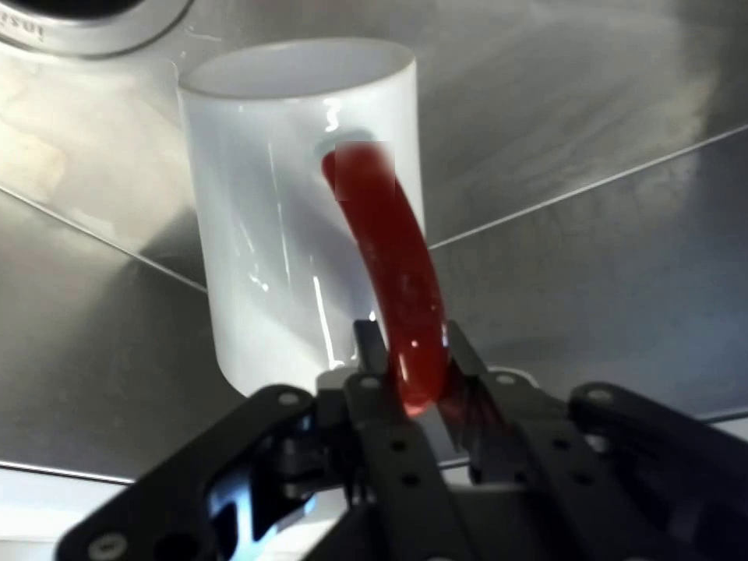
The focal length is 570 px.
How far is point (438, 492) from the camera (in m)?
0.086
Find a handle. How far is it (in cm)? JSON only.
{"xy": [359, 201], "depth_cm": 14.5}
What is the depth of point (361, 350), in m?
0.151
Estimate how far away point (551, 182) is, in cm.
33.6
